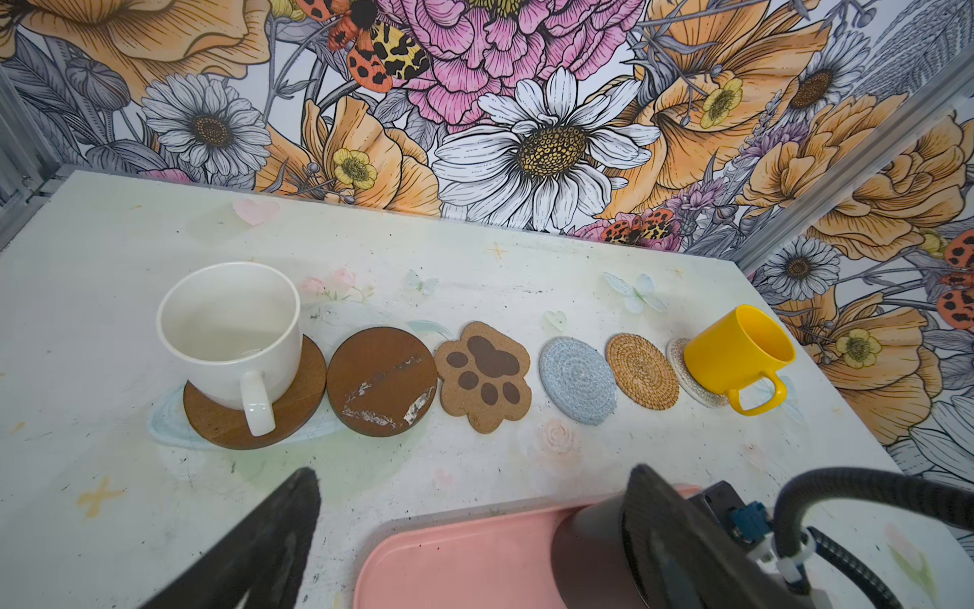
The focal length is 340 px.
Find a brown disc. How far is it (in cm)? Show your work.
Position in the image: (383, 369)
Edge pixels: (376, 436), (388, 327)
Span in pixels = √((388 − 376)² + (436 − 327)²) = 110 px
Physical span ≈ 10.8 cm
Distance from the camera = focal length × physical span ÷ span in pixels = 340 × 10.8 ÷ 110 = 33.4 cm
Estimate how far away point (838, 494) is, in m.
0.15
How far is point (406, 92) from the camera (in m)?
0.42
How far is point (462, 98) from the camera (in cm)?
44.0
